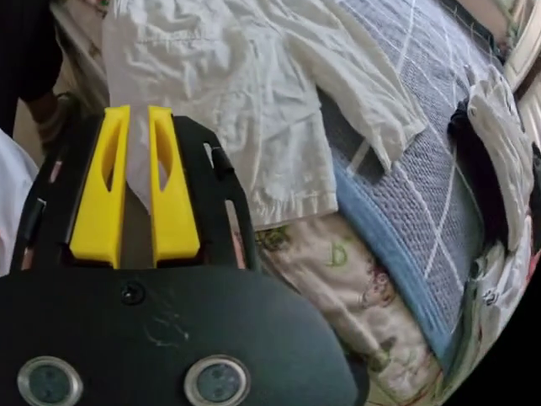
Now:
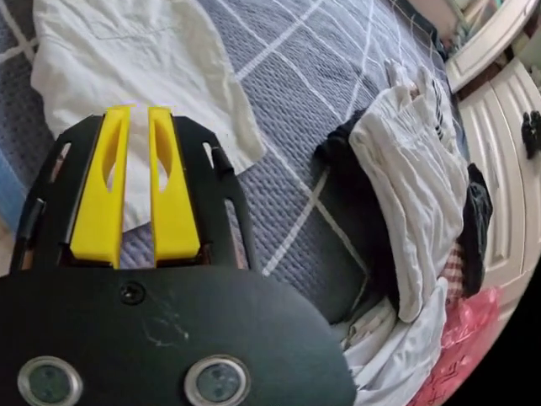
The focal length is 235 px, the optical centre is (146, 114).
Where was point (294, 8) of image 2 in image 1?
[400, 23]
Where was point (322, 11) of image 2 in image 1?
[416, 25]
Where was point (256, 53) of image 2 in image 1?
[399, 57]
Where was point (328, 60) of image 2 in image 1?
[434, 64]
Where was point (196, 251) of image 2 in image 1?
on the gripper
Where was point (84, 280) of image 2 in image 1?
on the gripper
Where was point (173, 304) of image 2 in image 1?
on the gripper
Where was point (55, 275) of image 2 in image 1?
on the gripper
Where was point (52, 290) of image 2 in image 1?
on the gripper
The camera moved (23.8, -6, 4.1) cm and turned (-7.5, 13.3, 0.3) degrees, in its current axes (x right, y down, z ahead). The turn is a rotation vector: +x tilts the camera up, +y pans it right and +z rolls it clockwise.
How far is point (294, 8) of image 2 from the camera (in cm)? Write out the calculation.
Same point in image 1: (400, 23)
Lens distortion: too large to triangulate
Estimated depth ≈ 42.3 cm
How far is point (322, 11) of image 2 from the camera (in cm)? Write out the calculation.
Same point in image 1: (416, 25)
Lens distortion: too large to triangulate
Estimated depth ≈ 45.9 cm
